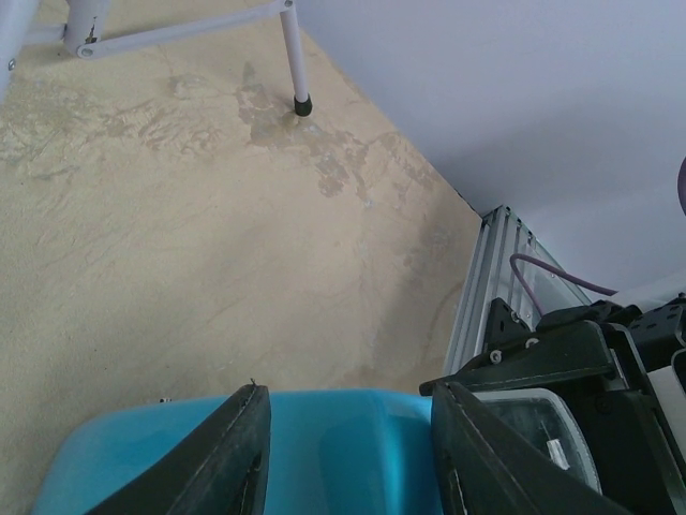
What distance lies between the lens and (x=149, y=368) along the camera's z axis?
252mm

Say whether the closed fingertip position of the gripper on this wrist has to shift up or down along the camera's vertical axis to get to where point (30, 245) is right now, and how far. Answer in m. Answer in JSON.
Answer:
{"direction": "up", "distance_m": 0.042}

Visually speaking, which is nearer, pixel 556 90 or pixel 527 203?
pixel 556 90

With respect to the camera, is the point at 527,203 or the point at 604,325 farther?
the point at 527,203

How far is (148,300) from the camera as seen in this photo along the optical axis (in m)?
0.269

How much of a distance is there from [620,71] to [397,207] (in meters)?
0.333

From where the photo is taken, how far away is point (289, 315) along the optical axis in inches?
13.14

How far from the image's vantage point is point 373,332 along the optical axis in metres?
0.383

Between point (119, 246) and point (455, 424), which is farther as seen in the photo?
point (119, 246)

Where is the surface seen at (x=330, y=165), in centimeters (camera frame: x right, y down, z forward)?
(-1.5, -10.1, 45.6)

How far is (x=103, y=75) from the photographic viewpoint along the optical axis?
32.6cm

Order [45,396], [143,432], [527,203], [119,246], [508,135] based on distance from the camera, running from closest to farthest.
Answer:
[143,432] → [45,396] → [119,246] → [508,135] → [527,203]

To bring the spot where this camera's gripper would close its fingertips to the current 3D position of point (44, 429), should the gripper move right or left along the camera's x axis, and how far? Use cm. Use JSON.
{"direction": "left", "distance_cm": 15.2}

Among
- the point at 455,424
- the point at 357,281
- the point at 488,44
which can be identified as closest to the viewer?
the point at 455,424

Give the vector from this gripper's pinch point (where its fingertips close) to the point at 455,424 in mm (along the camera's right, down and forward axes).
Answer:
(19, -3, -18)

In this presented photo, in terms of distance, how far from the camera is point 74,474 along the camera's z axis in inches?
6.66

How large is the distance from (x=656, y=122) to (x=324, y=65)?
0.443m

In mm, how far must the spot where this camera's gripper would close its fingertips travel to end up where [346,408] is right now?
6

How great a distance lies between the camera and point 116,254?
0.270 metres

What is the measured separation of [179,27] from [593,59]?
496 mm

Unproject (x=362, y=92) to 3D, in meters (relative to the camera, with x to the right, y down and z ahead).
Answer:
(0.025, -0.231, 0.581)

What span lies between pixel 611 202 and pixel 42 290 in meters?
0.714

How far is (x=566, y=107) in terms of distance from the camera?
0.568 metres

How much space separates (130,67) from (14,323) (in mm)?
232

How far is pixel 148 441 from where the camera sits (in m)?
0.147

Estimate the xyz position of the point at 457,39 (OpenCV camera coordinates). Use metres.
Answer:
(0.152, -0.296, 0.560)

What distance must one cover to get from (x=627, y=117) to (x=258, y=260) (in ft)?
1.736
